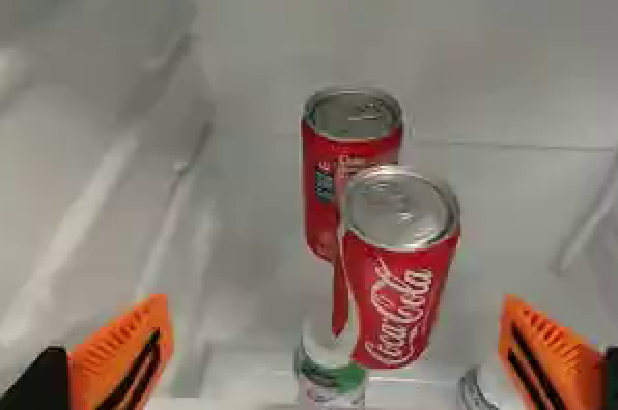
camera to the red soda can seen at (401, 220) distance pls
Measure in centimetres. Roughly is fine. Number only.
22
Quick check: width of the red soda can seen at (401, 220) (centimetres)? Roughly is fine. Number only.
5
